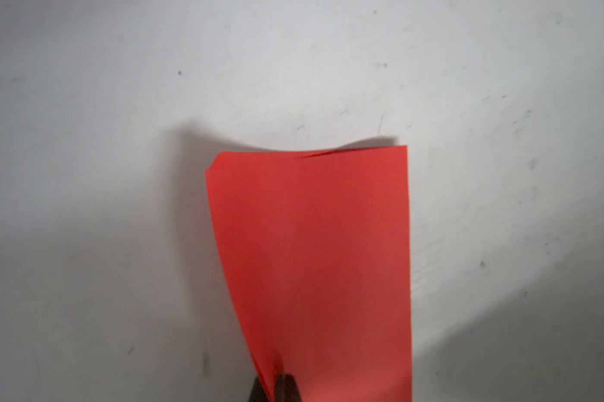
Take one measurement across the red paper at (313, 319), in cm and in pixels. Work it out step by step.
Real size ≈ 6.0 cm
Edge pixels: (240, 322), (410, 316)
Size in the image = √((410 − 240)² + (322 − 316)²) = 170 px
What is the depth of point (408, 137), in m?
0.096
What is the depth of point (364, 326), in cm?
10.1
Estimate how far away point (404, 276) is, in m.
0.101
